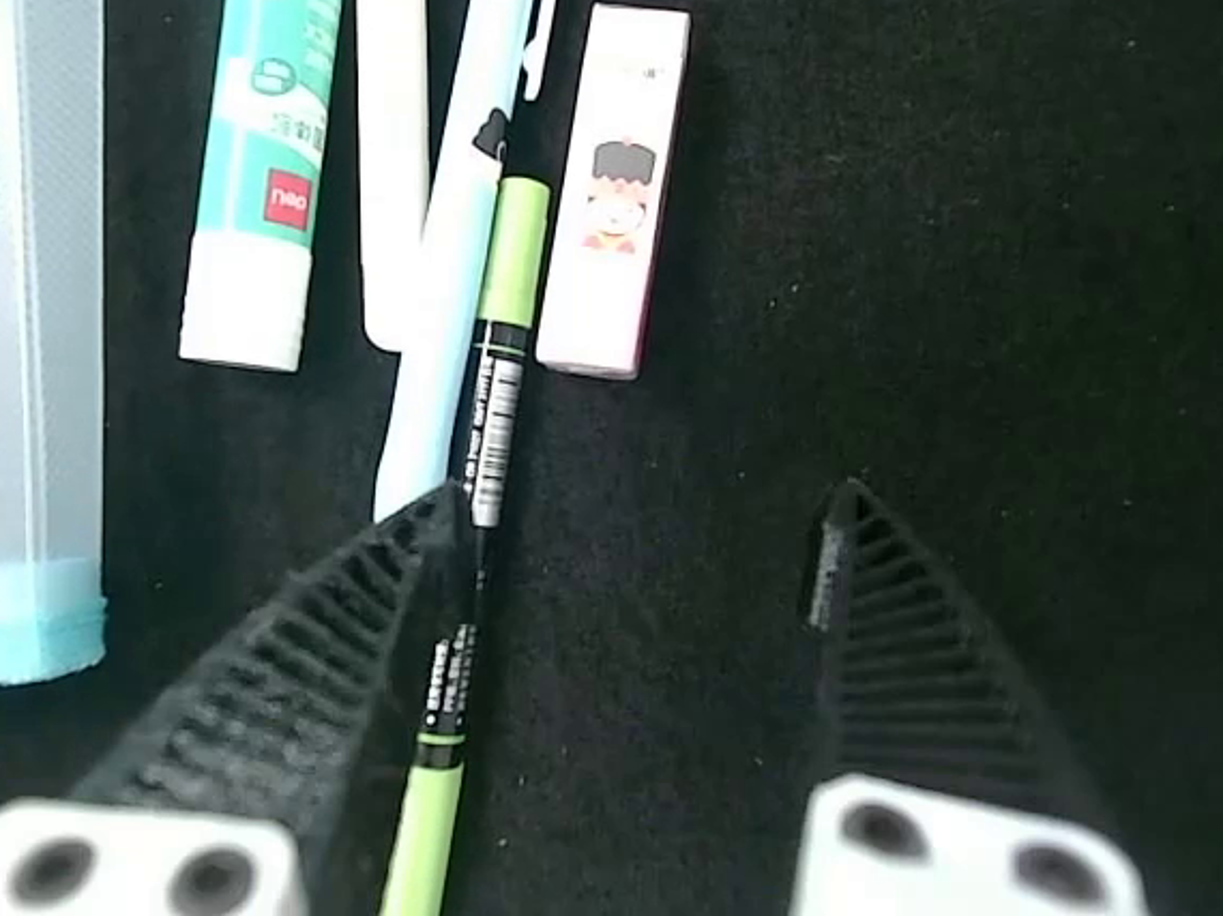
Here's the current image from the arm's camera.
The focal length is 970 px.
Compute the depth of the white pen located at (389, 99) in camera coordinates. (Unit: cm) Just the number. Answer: 17.1
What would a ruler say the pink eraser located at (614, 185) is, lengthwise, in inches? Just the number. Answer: 2.4
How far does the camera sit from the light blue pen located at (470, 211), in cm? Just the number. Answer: 16.3
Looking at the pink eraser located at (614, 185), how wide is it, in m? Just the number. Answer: 0.016
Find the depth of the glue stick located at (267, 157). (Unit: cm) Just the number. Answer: 16.5
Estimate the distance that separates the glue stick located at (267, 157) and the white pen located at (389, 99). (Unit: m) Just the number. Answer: 0.024
